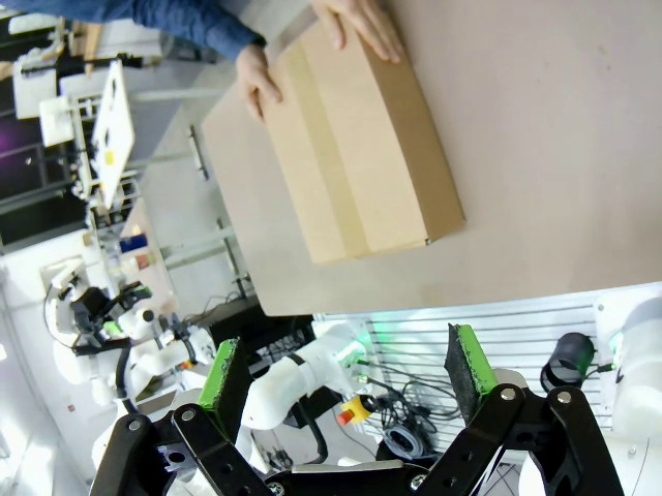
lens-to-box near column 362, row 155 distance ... 0.5 m
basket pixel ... No basket visible
